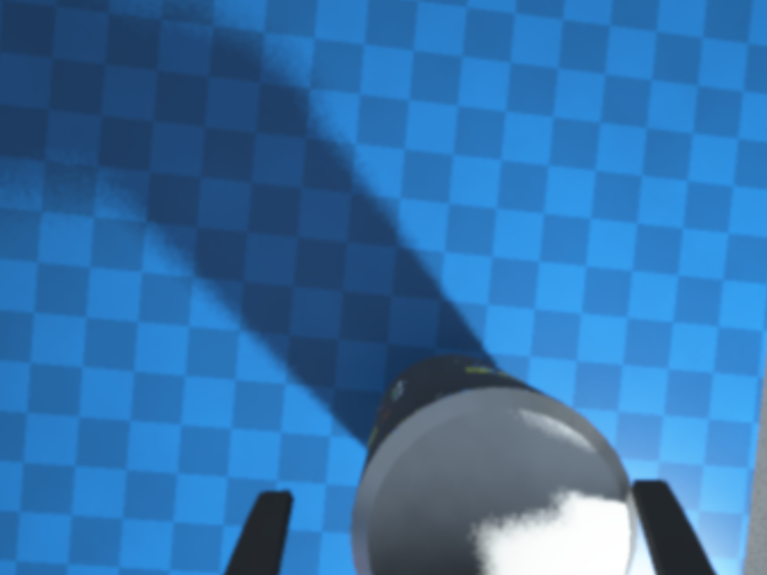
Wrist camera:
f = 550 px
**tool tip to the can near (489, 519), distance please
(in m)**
0.009

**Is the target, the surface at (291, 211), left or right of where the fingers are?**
left

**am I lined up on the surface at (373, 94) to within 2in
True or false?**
true

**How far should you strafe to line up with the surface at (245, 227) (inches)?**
left: 3.4

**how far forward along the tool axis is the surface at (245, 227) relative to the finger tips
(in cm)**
13.5

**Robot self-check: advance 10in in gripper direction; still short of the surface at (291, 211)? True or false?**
false

